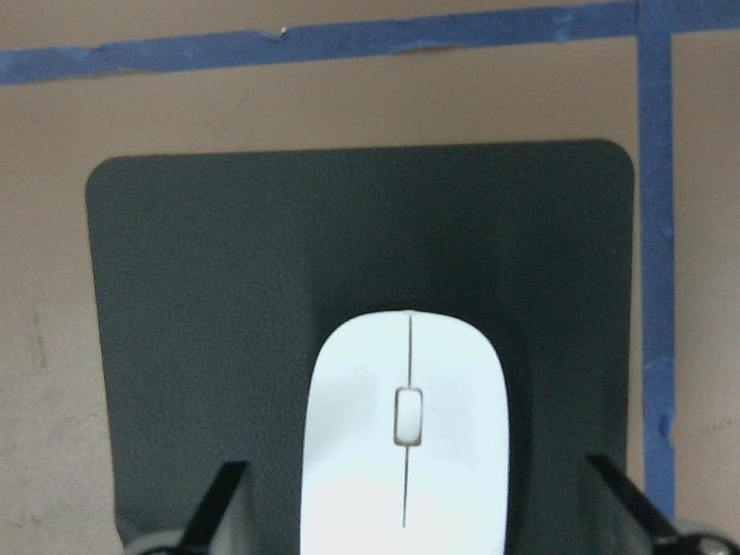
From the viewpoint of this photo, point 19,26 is 15.8 cm away.
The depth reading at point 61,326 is 16.8 cm.
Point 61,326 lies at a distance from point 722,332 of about 20.5 cm.
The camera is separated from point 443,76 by 15.7 cm.
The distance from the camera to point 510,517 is 17.3 cm.
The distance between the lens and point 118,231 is 16.4 cm.
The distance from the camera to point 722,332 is 16.5 cm.
